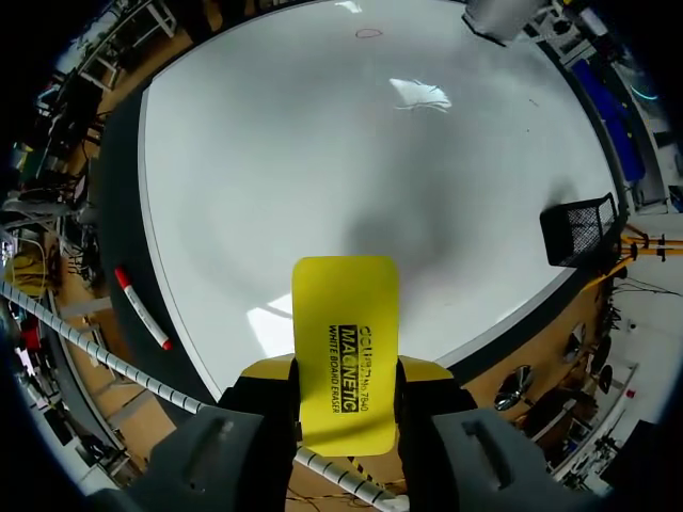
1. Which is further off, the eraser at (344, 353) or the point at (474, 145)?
point at (474, 145)
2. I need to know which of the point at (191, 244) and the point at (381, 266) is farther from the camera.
point at (191, 244)
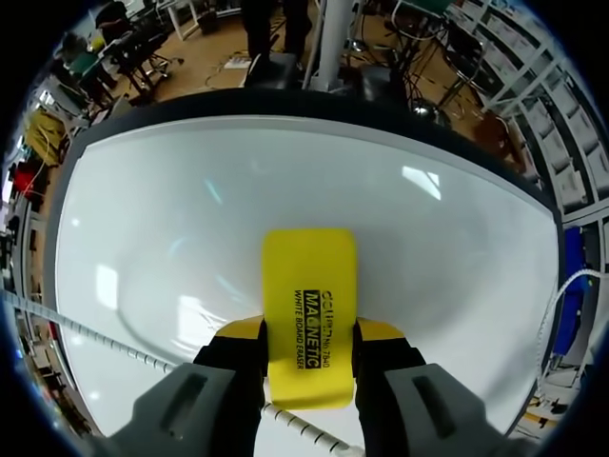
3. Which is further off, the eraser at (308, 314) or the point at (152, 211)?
point at (152, 211)
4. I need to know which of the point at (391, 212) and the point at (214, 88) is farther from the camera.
point at (214, 88)
